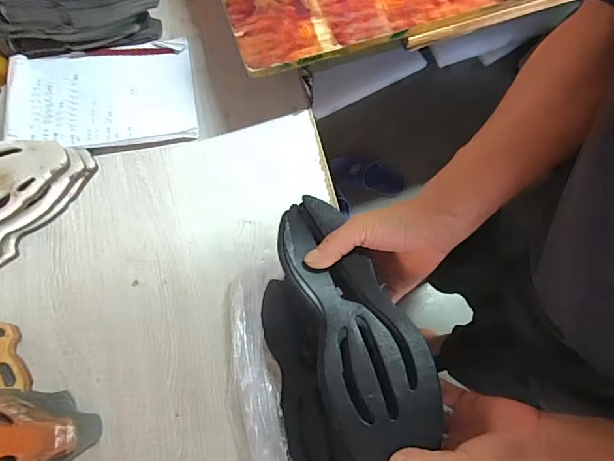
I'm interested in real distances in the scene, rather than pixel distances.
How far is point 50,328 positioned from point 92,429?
151 mm

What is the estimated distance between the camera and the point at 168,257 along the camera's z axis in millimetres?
615

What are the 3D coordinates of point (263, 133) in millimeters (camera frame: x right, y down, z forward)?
(-69, -152, 685)

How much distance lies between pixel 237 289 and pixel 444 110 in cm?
131.2

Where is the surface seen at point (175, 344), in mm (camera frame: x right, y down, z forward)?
(-180, 156, 585)

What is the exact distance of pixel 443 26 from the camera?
594 mm

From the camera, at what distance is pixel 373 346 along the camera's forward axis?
39.6 centimetres

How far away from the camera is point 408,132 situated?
5.185 feet

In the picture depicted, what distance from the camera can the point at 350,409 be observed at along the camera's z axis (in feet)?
1.256

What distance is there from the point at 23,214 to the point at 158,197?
0.175 m

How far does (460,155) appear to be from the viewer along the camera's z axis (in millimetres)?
395

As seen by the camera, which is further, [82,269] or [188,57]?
[188,57]

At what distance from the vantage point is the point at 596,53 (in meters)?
0.339

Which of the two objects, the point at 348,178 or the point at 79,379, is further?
the point at 348,178

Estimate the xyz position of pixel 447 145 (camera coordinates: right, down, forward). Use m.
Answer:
(0.520, -0.309, 1.578)

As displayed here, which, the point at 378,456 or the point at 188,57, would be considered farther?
the point at 188,57

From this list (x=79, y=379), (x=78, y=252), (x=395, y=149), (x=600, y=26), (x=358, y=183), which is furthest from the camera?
(x=395, y=149)

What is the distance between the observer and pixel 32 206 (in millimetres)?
593

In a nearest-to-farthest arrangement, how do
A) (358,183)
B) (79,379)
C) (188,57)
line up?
(79,379) → (188,57) → (358,183)

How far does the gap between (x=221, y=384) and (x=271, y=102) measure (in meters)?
0.431

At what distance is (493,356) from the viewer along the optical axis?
22.93 inches

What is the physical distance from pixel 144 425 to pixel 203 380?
0.090m

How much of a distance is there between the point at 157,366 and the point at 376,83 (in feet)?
4.233
